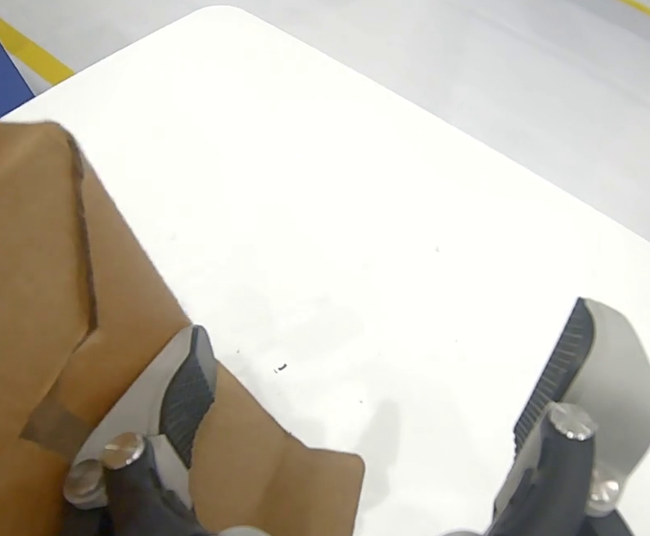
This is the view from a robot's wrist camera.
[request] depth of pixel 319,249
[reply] about 42.3 centimeters
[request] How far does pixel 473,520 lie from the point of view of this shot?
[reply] about 29.2 centimeters
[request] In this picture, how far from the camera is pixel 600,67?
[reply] about 183.5 centimeters
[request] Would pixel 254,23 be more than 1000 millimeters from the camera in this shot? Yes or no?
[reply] no
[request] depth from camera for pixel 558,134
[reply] about 158.8 centimeters
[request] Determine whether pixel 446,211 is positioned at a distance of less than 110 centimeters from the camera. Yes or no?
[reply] yes
